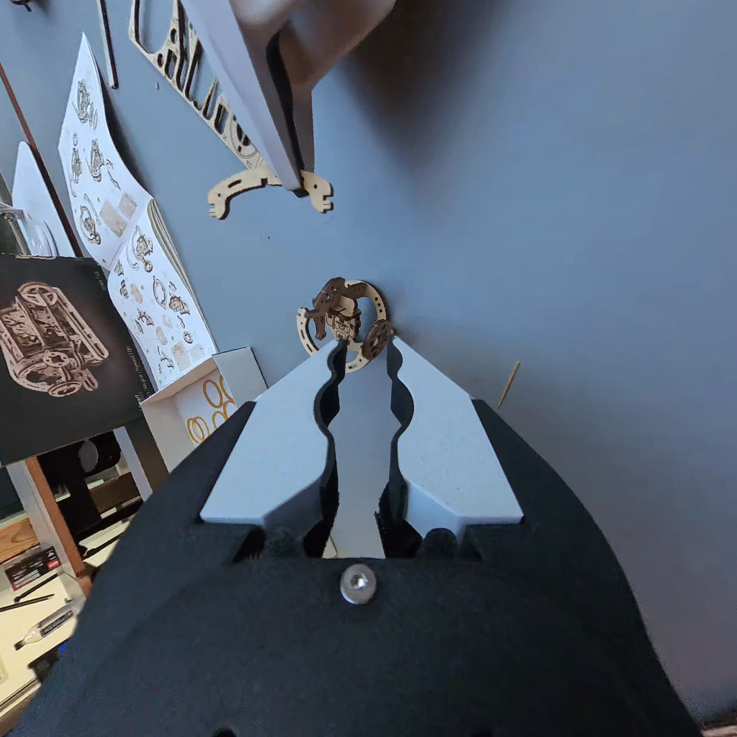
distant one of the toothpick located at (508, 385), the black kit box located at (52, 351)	black kit box
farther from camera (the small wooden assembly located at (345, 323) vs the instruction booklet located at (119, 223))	instruction booklet
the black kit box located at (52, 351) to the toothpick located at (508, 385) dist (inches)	16.5
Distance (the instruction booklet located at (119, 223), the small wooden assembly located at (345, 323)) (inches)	11.4
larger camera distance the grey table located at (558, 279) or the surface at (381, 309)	surface at (381, 309)
